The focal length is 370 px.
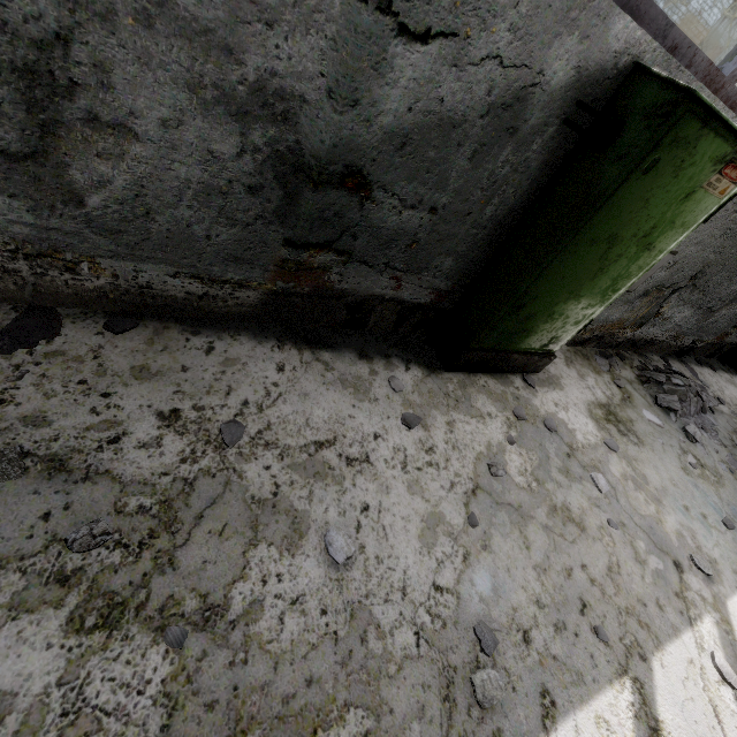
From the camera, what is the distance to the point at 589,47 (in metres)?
2.13

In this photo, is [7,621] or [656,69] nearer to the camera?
[7,621]

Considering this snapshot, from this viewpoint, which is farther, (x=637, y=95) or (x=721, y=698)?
(x=721, y=698)

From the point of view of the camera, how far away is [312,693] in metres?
1.72

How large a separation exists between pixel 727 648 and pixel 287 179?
15.5ft

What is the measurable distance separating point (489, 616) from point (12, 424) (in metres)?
2.91

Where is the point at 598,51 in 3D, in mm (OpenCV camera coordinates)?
(1346, -1858, 2158)

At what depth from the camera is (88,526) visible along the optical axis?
1.75 m

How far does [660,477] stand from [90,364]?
17.5 ft

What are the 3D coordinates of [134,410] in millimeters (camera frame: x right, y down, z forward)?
(-1405, 252, 2209)

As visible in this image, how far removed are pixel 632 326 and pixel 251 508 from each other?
562 centimetres

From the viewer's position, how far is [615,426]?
14.1 feet

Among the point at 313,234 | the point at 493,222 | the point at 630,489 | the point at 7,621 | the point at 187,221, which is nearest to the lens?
the point at 7,621

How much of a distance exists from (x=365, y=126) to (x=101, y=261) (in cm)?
180

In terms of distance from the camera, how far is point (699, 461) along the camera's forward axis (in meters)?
4.59

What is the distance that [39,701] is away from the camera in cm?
139

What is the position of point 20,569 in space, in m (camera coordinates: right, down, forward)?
(-1.50, 0.87, 1.59)

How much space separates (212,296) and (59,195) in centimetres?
99

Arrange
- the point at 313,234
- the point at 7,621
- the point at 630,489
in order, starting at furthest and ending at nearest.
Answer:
the point at 630,489, the point at 313,234, the point at 7,621

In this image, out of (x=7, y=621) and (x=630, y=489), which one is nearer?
(x=7, y=621)

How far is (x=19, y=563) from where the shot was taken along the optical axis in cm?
160

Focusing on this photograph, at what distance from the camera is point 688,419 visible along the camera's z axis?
5.17m

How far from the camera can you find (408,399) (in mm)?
3211
